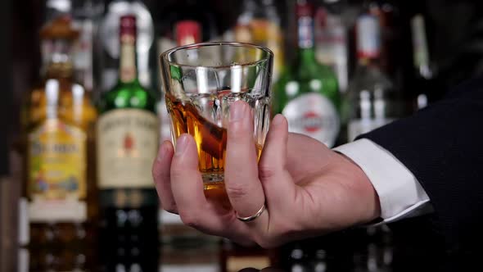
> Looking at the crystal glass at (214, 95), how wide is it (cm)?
About 7.5 cm.
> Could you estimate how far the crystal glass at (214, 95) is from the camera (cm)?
The depth is 68.1 cm.
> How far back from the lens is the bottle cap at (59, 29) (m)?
Somewhere near 1.259 m.
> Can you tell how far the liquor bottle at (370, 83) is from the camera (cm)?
Roughly 125.1 cm.
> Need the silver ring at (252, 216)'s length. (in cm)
It's 2.0 cm long.
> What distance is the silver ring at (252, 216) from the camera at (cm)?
The camera is 67.3 cm from the silver ring at (252, 216).
